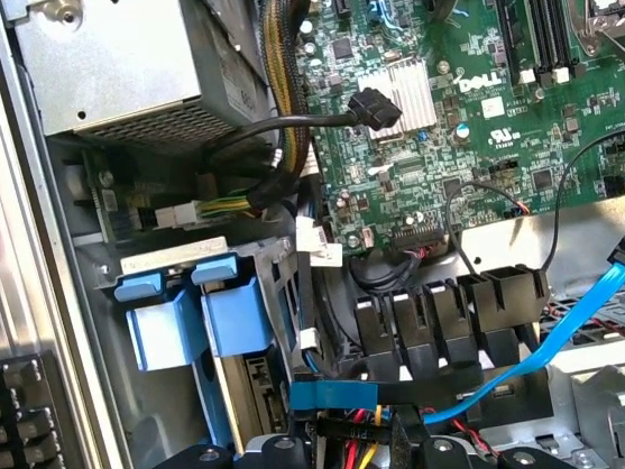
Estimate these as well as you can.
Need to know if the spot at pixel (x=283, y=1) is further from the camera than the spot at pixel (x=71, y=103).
yes
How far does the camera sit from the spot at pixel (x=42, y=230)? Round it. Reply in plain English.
The spot at pixel (x=42, y=230) lies at roughly 17 centimetres from the camera.
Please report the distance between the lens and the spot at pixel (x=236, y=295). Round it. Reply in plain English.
From the lens, the spot at pixel (x=236, y=295) is about 17 centimetres away.
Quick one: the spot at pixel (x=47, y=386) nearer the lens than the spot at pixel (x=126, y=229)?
no
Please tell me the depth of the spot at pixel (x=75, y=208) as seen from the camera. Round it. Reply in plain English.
Looking through the camera, the spot at pixel (x=75, y=208) is about 18 centimetres away.
